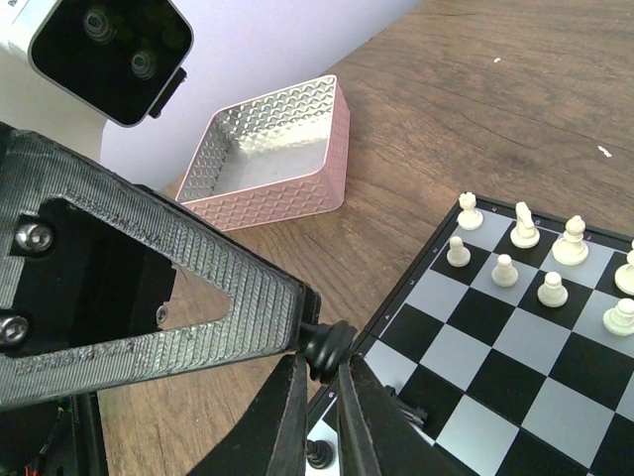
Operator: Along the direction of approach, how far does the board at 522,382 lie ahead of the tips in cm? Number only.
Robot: 9.0
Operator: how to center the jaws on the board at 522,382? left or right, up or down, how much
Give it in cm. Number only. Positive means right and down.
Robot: +11.4, +9.3
